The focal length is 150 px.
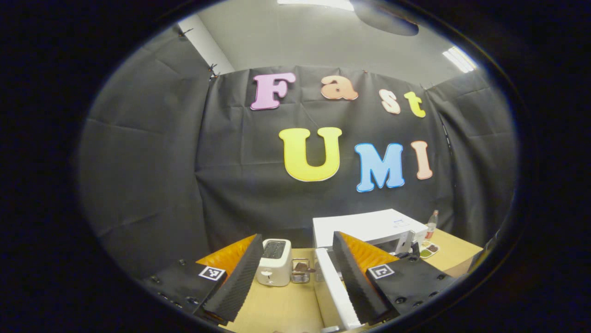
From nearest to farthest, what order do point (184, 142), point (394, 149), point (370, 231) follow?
point (370, 231) < point (184, 142) < point (394, 149)

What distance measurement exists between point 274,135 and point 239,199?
445 mm

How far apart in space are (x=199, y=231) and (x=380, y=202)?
1.093 metres

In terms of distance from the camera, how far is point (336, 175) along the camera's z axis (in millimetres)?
780

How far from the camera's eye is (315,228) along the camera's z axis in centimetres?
53.4

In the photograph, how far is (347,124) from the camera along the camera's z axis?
2.681 feet

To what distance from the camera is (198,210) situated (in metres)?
0.686

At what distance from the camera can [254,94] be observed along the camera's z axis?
2.720 feet

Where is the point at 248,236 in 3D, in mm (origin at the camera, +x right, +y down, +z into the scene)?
(-265, 435, 733)

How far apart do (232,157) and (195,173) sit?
262mm

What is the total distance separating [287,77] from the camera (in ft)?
2.774

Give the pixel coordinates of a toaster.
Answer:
(274, 262)

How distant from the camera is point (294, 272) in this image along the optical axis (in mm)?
441

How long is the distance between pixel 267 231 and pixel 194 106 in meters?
0.962

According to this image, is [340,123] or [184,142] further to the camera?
[340,123]

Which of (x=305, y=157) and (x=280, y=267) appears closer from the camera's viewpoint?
(x=280, y=267)

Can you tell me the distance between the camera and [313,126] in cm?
81.6

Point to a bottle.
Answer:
(431,222)

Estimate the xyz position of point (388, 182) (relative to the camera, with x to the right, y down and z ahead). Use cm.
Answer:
(57.6, 9.8, 77.6)

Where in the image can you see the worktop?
(281, 307)
